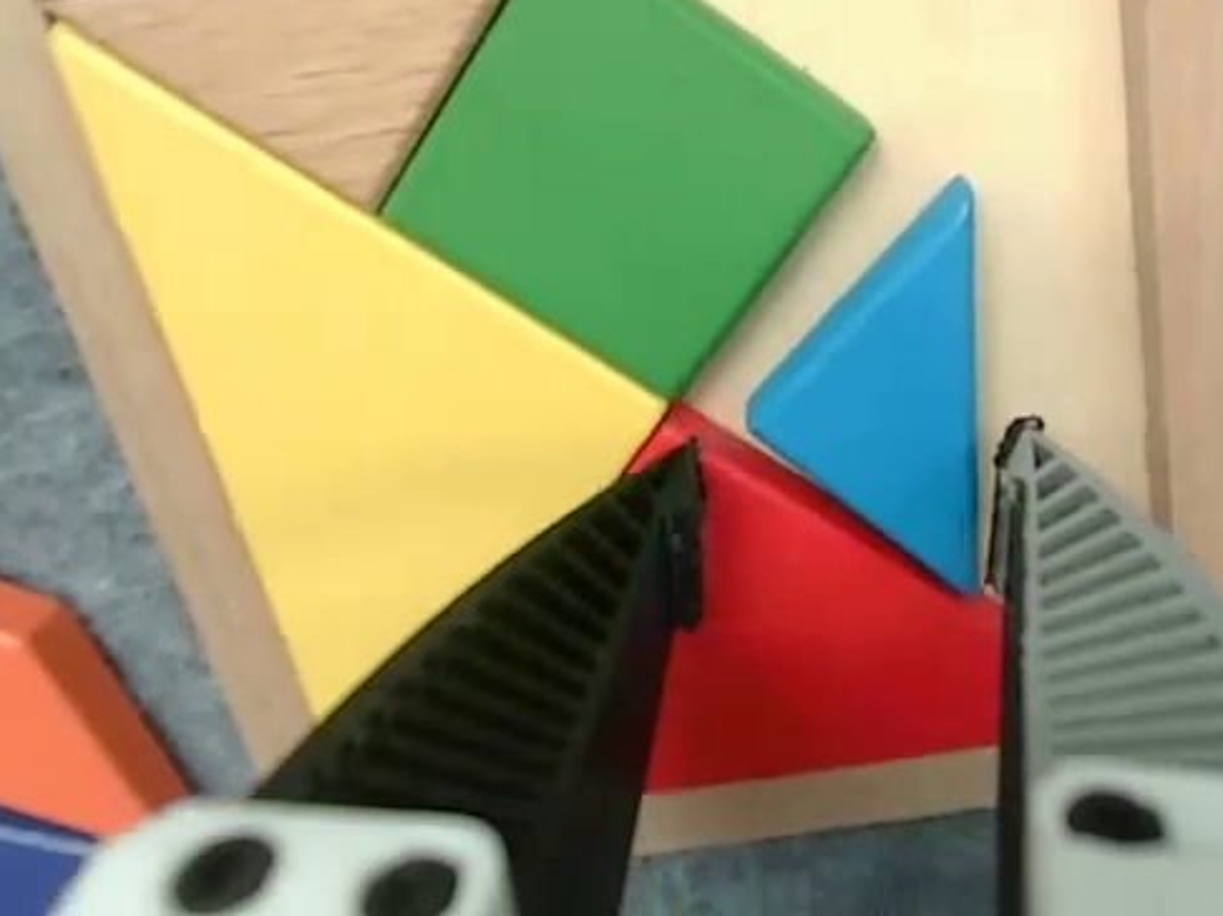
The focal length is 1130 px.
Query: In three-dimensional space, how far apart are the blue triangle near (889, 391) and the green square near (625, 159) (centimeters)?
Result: 3.5
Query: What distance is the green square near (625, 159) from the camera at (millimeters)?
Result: 110
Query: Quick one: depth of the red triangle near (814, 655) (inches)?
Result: 5.2
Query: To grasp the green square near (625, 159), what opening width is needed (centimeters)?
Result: 3.5
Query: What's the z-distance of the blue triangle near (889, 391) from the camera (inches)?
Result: 4.5
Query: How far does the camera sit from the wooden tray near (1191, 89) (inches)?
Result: 4.3
